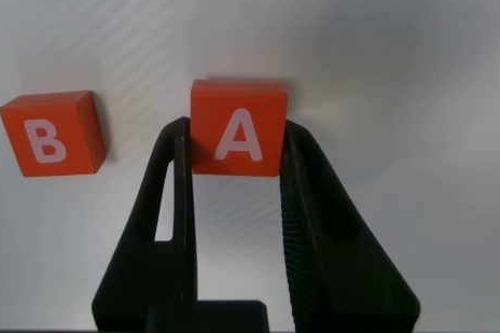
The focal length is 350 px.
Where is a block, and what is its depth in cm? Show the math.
Pixel: (50, 120)
Edge pixels: (8, 138), (101, 131)
Apparent size = sqrt((101 - 8)**2 + (138 - 131)**2) = 93 px
Physical size ~ 3.3 cm
Depth = focal length * physical size / apparent size = 350 * 3.3 / 93 = 12.4 cm
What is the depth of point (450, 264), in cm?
16.1
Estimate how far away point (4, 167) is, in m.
0.152
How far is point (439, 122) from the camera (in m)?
0.131
